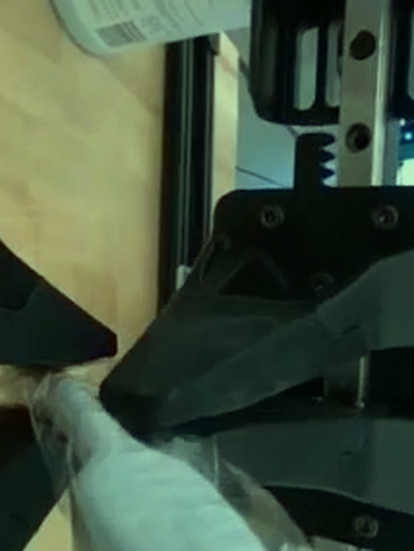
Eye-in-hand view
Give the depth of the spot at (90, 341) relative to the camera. approx. 3.7 inches
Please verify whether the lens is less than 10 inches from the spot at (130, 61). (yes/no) no
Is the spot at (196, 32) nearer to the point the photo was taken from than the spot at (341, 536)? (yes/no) no
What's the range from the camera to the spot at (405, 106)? approx. 5.9 inches
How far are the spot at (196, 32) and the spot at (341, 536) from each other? approx. 15.9 inches
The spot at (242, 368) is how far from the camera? approx. 3.9 inches
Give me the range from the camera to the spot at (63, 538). approx. 16.9 inches
